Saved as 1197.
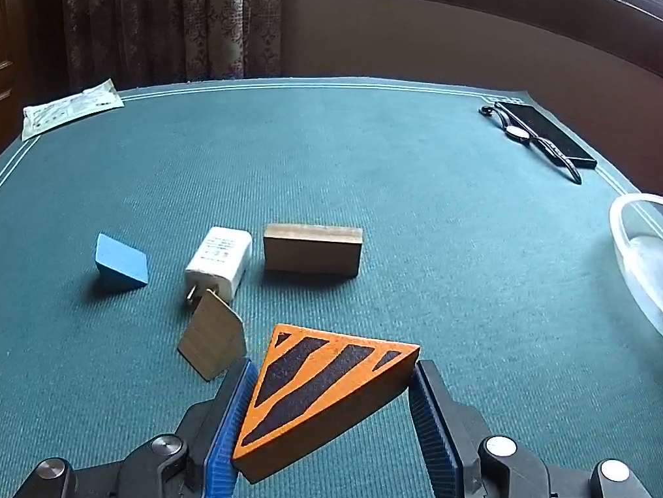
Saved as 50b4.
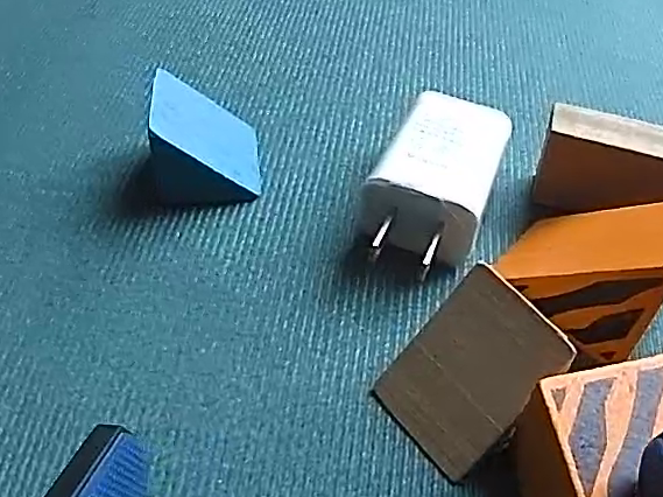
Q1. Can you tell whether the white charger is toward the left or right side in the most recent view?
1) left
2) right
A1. 2

